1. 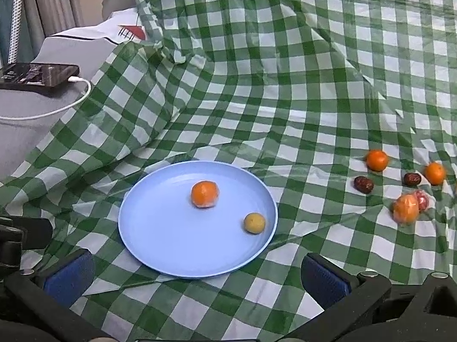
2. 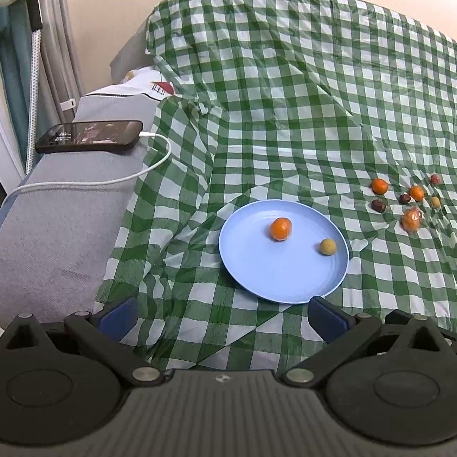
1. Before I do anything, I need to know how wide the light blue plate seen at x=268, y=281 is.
195 millimeters
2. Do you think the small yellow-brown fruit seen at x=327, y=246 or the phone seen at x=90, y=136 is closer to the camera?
the phone
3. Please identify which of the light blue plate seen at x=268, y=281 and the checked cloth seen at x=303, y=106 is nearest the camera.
the light blue plate
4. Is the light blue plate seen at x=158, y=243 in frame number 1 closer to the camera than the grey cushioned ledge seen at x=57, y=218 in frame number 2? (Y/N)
N
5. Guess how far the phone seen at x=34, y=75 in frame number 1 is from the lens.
425 millimeters
